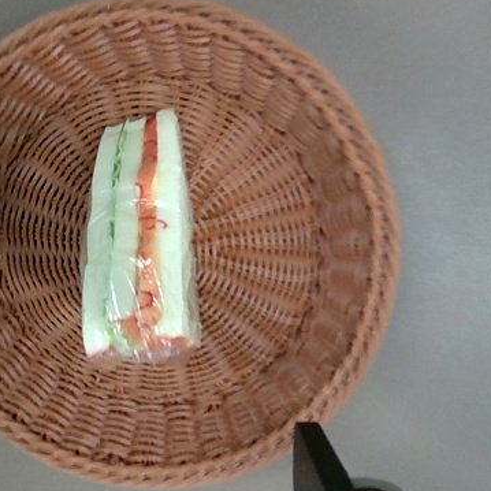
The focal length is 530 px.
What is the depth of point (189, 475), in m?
0.33
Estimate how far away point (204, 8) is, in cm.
28.8
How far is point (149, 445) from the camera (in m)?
0.35
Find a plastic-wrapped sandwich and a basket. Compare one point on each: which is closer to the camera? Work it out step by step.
Plastic-wrapped sandwich: at (138, 272), depth ≈ 24.9 cm
Basket: at (297, 224), depth ≈ 34.8 cm
Comparison: 24.9 < 34.8
Answer: plastic-wrapped sandwich
